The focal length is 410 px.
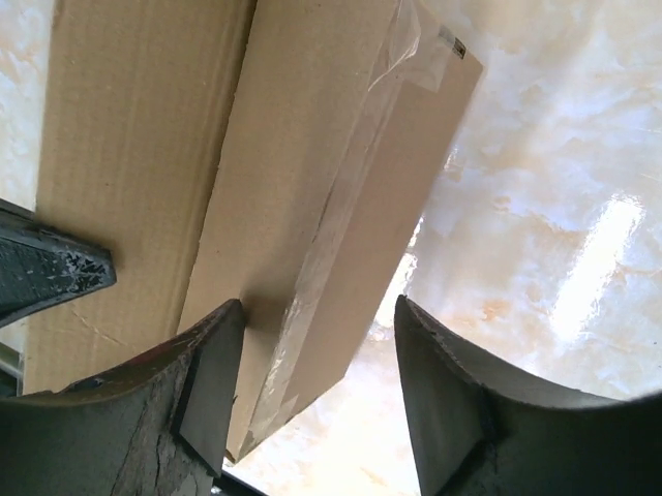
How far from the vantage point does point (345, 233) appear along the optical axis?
0.466 feet

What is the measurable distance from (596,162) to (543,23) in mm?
68

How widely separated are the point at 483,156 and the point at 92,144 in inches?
6.70

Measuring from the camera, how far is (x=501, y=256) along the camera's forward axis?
21.1 cm

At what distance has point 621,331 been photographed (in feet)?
0.658

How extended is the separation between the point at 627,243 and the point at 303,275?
161 millimetres

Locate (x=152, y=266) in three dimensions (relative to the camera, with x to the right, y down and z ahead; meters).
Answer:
(-0.067, 0.006, 0.151)

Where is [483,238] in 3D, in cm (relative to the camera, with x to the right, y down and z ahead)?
(8.0, -0.7, 21.2)

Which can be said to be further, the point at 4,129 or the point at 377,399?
the point at 4,129

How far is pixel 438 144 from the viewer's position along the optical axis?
179mm

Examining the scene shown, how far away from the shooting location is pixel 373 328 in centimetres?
24.6

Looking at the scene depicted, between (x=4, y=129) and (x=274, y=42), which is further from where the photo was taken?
(x=4, y=129)

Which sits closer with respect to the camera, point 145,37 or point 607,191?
point 145,37

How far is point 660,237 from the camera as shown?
0.608 ft

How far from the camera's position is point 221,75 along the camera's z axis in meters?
0.133

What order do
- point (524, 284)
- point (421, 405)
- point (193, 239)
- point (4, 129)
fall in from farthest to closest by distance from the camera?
point (4, 129) → point (524, 284) → point (193, 239) → point (421, 405)

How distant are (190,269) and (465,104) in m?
0.144

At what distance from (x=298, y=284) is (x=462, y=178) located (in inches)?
4.66

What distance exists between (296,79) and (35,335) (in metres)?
0.123

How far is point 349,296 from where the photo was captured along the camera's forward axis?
0.177 m

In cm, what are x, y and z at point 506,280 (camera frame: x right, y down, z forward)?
(9.3, 1.5, 21.3)

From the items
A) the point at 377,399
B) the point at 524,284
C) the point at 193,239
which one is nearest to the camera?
the point at 193,239

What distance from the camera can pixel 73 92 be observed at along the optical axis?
0.115 m
